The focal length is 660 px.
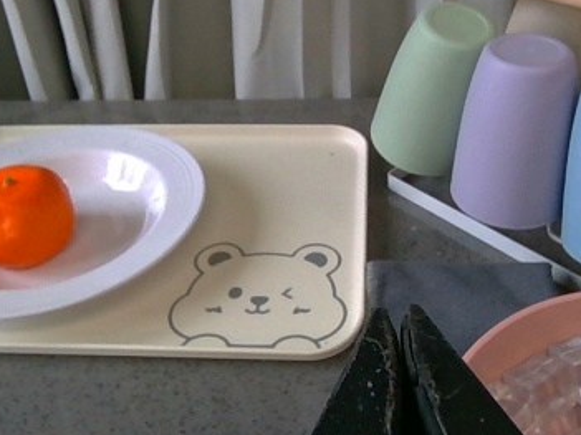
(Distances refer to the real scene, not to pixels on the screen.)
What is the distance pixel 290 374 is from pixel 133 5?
0.425 m

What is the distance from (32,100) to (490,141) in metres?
0.525

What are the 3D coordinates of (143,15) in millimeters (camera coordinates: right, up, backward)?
(-145, 201, -655)

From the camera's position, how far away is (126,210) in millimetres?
530

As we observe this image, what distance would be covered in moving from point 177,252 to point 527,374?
0.276 metres

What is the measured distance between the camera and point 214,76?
2.275 ft

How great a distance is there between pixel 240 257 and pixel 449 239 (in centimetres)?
15.3

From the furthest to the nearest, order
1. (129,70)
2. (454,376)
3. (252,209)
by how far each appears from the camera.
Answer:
(129,70), (252,209), (454,376)

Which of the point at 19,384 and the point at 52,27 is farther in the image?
the point at 52,27

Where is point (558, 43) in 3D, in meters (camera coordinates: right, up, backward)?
(0.158, 0.102, -0.371)

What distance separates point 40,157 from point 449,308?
362 mm

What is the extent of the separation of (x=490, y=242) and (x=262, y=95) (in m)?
0.312

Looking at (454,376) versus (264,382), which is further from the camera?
(264,382)

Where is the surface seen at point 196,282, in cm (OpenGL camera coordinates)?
(-6.4, -4.4, -46.1)

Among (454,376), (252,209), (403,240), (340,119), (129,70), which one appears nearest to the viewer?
(454,376)

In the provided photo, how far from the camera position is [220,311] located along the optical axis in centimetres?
43.6

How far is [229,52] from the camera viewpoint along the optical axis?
2.211 ft

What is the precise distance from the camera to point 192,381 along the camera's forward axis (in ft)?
1.297

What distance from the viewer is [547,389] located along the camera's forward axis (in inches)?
11.06

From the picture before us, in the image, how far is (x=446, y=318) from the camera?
1.323 ft

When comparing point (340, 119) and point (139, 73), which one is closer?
point (340, 119)

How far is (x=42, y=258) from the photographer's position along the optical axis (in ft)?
1.564

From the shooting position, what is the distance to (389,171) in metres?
0.559
